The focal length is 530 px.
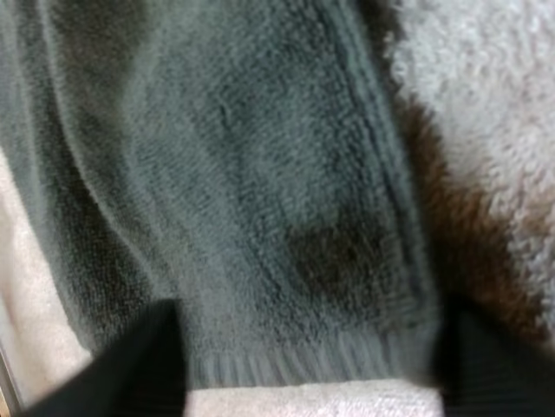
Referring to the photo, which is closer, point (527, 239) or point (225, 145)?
point (527, 239)

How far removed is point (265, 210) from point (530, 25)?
7.1 cm

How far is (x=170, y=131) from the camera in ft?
0.527

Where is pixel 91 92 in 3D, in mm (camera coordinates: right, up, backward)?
(-75, 49, -208)

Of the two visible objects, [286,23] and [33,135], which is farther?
[33,135]

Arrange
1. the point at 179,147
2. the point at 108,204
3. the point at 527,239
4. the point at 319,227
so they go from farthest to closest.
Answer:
the point at 108,204 > the point at 179,147 > the point at 319,227 > the point at 527,239

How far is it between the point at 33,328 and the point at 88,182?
0.762ft

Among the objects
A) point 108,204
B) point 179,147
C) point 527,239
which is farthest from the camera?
point 108,204

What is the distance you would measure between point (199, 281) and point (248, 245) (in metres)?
0.035

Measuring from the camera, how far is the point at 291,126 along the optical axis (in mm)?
121

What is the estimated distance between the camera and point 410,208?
10.9 centimetres

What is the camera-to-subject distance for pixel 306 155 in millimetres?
120

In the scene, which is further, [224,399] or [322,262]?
[224,399]

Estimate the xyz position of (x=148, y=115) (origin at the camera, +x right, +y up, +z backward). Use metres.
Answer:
(-0.045, 0.034, -0.176)

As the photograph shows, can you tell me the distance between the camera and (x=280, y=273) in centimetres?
13.8

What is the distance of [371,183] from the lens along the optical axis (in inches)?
4.29

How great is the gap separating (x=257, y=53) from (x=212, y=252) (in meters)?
0.062

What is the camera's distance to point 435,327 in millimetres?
106

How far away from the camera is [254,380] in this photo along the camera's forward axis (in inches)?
7.29

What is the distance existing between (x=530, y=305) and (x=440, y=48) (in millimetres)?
54

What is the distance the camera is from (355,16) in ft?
0.388

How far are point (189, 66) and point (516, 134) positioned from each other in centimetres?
9.6

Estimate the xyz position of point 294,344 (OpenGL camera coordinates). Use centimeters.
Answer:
(0.3, -3.8, -15.6)
